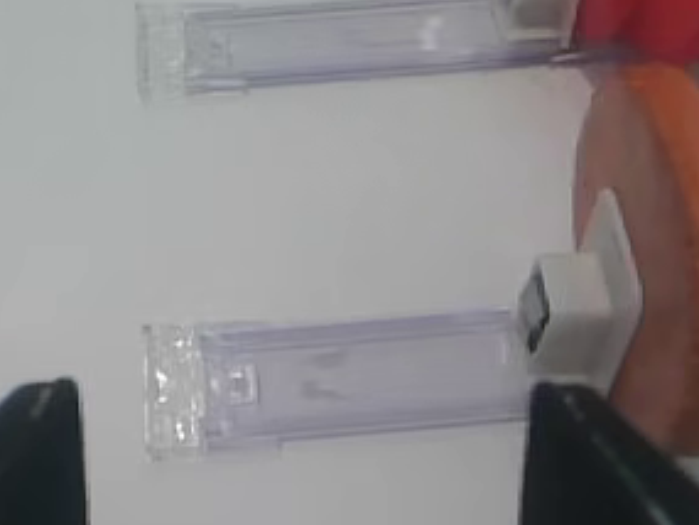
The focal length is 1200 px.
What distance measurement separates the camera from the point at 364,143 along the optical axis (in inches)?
15.48

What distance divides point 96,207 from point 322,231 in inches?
2.84

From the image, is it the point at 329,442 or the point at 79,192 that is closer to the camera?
the point at 329,442

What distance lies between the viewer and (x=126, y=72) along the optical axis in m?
0.406

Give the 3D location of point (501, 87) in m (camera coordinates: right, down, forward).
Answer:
(0.052, -0.060, 0.408)

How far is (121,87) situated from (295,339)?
11.3 cm

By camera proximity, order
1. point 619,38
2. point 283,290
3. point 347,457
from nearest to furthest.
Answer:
point 347,457, point 283,290, point 619,38

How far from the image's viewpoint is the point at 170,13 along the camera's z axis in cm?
42.0

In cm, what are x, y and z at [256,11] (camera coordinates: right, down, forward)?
(-3.3, -9.0, 42.2)

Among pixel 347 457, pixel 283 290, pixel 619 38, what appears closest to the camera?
pixel 347 457

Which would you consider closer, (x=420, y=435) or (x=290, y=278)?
(x=420, y=435)

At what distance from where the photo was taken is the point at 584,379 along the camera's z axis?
339 mm

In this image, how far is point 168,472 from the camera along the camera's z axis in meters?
0.334

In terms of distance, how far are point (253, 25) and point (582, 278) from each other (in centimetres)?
16.4

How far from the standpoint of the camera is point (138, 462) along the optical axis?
33.5 centimetres

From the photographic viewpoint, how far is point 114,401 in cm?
34.4

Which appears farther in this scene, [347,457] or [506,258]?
[506,258]

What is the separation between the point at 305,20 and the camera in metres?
0.421

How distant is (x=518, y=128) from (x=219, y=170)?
0.100 meters

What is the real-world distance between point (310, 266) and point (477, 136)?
2.93 inches

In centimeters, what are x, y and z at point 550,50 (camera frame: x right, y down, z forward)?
(6.9, -7.3, 41.3)

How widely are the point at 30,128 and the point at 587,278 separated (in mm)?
190

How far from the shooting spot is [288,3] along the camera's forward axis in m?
0.425
